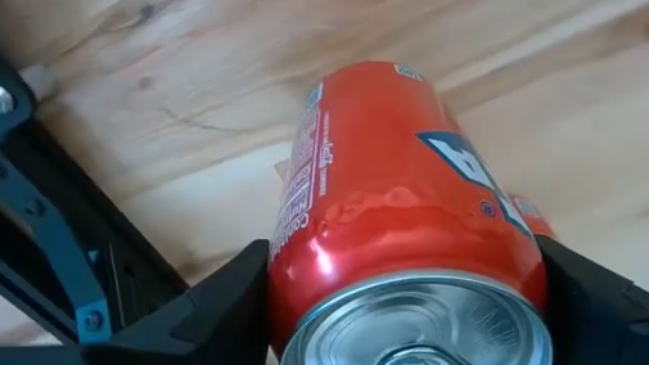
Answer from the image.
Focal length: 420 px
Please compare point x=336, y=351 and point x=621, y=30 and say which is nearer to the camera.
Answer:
point x=336, y=351
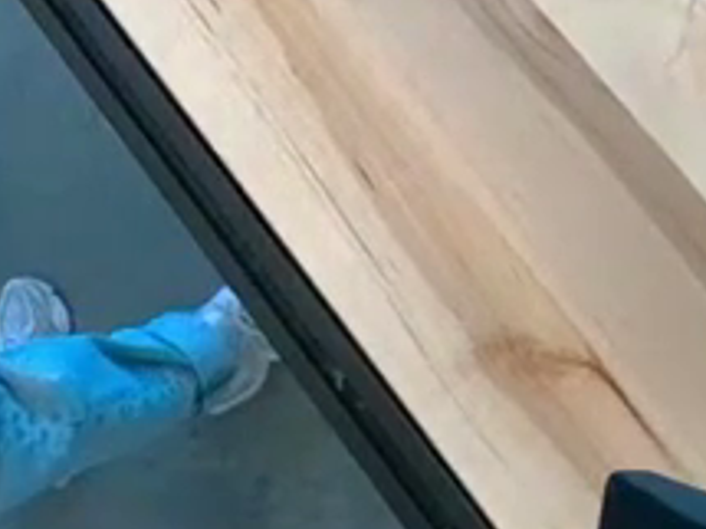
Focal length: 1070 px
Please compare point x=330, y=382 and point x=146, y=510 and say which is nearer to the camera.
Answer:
point x=330, y=382
